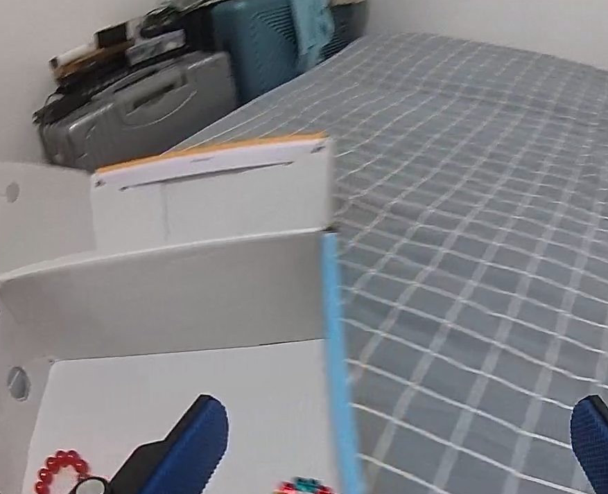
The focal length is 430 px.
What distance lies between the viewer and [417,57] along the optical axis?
102.4cm

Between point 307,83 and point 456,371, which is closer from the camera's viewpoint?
point 456,371

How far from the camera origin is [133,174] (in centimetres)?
55.9

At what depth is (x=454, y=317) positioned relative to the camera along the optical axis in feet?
1.251

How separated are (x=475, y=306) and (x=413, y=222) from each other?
0.167 m

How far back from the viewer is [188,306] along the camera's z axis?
1.181ft

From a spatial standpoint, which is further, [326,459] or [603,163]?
[603,163]

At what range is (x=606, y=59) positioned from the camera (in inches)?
32.63

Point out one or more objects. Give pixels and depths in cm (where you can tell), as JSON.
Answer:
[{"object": "red bead bracelet", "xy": [60, 467]}, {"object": "grey checked blanket", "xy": [566, 221], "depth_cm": 48.5}, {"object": "open white cardboard box", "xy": [164, 283], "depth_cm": 34.4}]

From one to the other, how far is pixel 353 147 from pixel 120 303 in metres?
0.494

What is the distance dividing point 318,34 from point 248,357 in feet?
3.261

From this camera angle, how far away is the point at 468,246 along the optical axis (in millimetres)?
470

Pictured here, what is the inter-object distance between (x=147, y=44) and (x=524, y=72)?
35.50 inches

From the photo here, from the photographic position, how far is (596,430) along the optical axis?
0.077 metres

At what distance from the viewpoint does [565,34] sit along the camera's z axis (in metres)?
0.874

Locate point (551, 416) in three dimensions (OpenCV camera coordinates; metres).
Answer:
(0.193, 0.136, 0.278)

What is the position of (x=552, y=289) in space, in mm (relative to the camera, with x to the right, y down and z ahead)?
(258, 42, 392)
